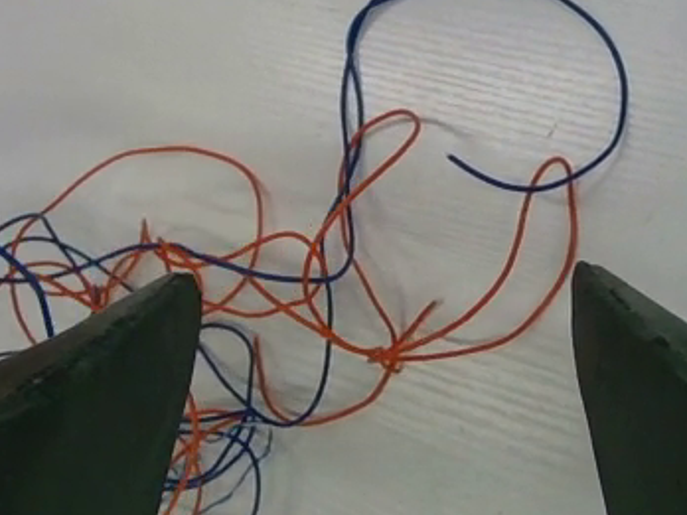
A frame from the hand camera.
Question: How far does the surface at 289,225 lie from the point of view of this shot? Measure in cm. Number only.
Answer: 30

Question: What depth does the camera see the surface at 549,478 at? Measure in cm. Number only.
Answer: 26

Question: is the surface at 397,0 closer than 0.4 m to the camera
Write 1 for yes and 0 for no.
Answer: 1

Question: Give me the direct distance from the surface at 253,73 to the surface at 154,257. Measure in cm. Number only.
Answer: 9

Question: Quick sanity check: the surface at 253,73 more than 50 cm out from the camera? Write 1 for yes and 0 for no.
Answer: 0

